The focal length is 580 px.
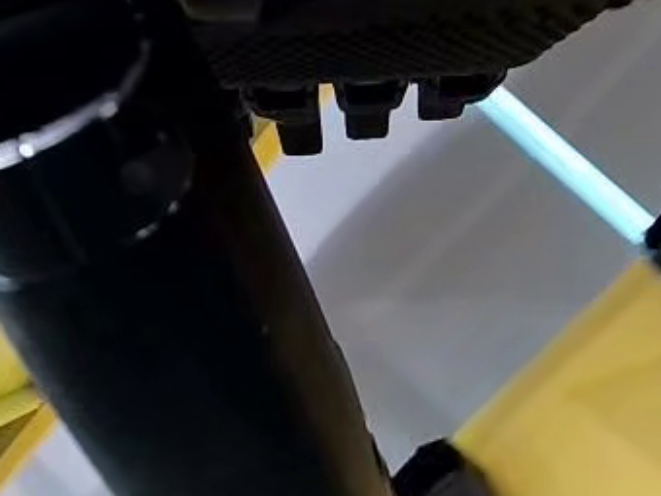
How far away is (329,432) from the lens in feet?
0.229

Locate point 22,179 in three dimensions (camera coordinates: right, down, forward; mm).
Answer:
(-26, -6, 49)

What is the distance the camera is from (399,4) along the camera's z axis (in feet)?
0.195

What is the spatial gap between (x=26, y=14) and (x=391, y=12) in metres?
0.033

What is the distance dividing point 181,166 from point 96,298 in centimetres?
1.5

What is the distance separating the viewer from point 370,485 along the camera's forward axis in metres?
0.079

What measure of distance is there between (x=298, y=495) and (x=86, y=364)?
30 mm

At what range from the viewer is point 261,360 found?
61 millimetres

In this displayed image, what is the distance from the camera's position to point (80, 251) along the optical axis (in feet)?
0.169

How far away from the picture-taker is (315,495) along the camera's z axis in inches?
2.79

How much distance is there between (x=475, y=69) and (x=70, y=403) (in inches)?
2.37

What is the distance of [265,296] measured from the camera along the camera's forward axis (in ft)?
0.201

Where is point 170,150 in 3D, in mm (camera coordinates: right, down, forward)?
(-14, -9, 52)

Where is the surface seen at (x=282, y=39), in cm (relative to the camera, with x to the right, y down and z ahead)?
(-0.5, -2.2, 6.4)

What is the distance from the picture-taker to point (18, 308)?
0.180 feet

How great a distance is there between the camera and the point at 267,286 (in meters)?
0.062
